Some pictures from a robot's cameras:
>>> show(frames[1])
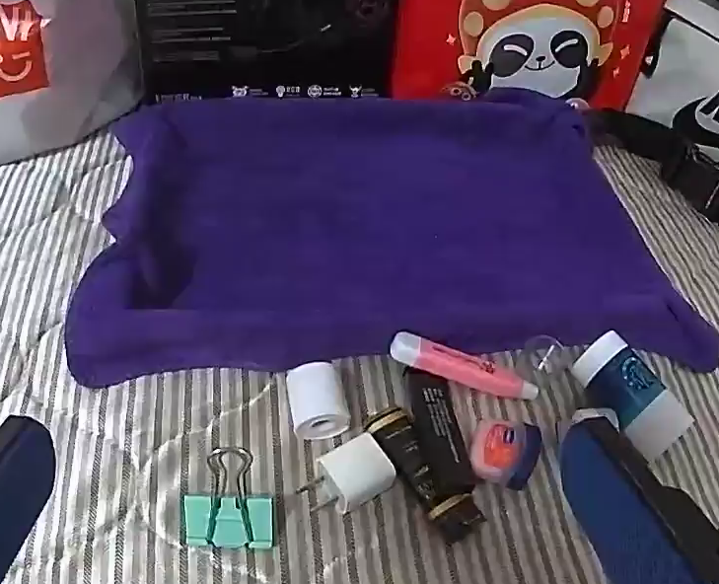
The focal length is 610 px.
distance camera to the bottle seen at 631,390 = 31.0 centimeters.
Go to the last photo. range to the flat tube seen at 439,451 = 29.2 centimeters.
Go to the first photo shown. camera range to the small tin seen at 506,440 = 29.8 centimeters.
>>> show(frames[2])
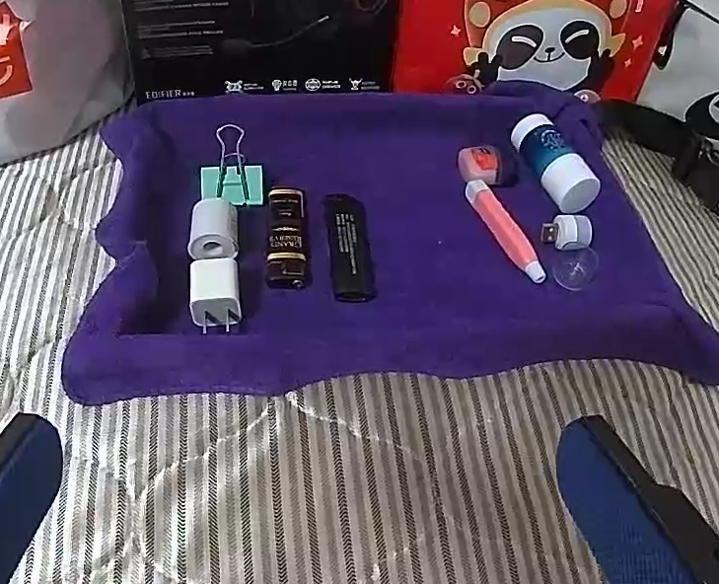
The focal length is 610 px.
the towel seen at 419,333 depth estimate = 31.0 centimeters.
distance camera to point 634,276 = 36.7 centimeters.
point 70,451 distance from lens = 28.6 centimeters.
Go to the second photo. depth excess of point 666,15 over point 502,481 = 12.9 centimeters.
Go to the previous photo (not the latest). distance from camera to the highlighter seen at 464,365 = 32.6 centimeters.
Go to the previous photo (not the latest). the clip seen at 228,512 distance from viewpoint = 27.4 centimeters.
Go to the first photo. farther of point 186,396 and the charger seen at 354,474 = Point 186,396.
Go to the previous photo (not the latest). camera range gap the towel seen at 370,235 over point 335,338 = 7.7 centimeters.
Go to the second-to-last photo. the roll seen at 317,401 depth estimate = 29.7 centimeters.
